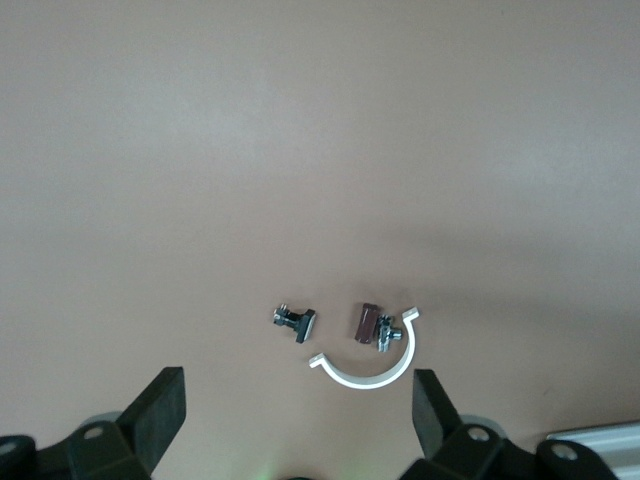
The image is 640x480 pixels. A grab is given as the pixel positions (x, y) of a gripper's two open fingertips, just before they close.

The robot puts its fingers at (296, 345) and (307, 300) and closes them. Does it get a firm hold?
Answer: Yes

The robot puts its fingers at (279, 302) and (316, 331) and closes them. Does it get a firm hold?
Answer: No

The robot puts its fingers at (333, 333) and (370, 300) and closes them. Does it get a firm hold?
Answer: No

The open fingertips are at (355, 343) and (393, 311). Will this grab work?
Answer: Yes

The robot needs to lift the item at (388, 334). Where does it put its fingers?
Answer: [[366, 346], [388, 308]]

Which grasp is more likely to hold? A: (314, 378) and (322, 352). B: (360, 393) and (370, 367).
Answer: B

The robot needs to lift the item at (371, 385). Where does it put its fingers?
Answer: [[387, 356], [402, 381]]

